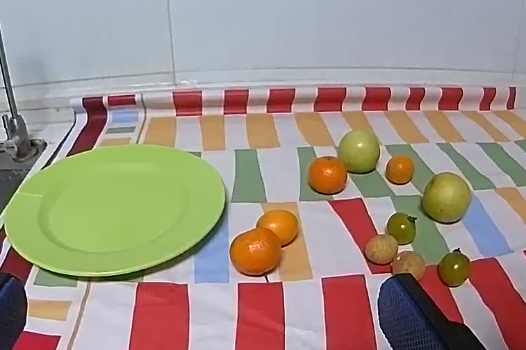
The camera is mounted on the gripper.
the orange fruit near 255,251 measured width: 4.1 cm
front-most of the green plate, the orange fruit near 255,251: the orange fruit
the orange fruit near 255,251 to the green plate near 108,210 straight line: 16.6 cm
